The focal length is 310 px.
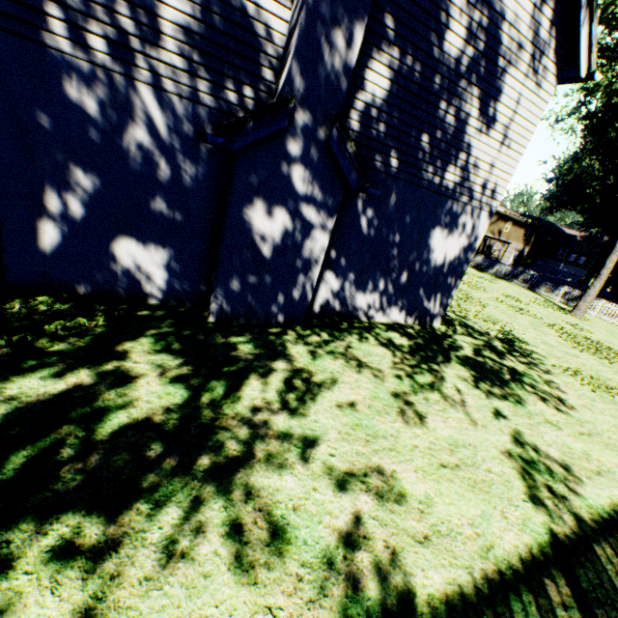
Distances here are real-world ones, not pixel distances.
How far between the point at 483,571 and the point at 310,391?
2.78 metres

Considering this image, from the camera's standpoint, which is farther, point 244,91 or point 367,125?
point 367,125

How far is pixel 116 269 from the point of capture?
5.46m

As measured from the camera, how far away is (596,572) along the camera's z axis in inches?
132

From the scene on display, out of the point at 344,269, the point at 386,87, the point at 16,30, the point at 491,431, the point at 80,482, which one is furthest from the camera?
the point at 344,269

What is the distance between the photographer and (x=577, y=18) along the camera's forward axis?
6.39 metres

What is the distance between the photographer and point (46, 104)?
421 cm

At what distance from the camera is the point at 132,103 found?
4.55 metres

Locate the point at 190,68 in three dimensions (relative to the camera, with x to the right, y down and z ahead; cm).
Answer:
(-177, -361, 462)

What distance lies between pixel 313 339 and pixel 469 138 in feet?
19.1

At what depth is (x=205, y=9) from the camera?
439 cm

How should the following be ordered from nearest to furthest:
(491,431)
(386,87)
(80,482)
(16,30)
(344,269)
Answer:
(80,482), (16,30), (491,431), (386,87), (344,269)

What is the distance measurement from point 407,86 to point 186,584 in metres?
7.90

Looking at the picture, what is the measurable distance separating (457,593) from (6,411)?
464cm

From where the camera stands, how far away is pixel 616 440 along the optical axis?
619 centimetres

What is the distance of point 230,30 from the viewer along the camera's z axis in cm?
461

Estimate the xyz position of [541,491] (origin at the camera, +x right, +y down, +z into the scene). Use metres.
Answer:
(3.19, 2.51, 4.24)

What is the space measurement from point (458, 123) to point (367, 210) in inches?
108

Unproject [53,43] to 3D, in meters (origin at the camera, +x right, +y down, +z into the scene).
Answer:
(-3.30, -3.42, 3.99)

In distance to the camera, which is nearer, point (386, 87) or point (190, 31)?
point (190, 31)

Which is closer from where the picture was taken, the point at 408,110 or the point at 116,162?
the point at 116,162

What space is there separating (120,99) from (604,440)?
10339mm

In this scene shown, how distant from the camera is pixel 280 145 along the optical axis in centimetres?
503
